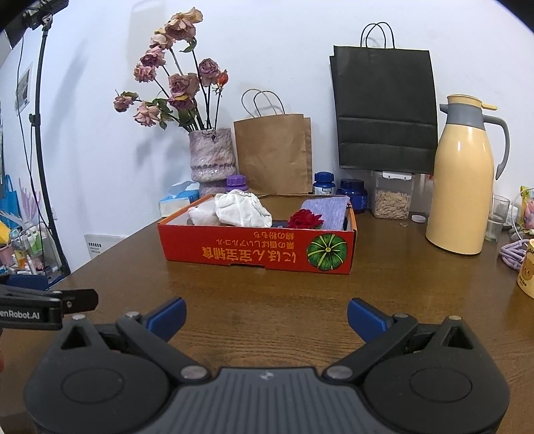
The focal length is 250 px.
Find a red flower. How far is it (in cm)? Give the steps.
Position in the image: (303, 219)
Edges: (289, 218), (320, 218)
Span in pixels = 320 - 289 = 31 px
True span ≈ 5.2 cm
Distance from the camera = focal length × true span / span in pixels = 250 × 5.2 / 31 = 41.9 cm
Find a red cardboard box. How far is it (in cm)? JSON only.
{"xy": [316, 250], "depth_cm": 34.8}
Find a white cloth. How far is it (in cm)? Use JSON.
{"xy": [240, 208], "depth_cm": 43.7}
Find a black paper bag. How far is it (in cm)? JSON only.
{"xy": [384, 94], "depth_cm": 46.3}
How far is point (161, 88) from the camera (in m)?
0.69
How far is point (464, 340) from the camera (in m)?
0.06
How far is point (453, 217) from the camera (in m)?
0.37
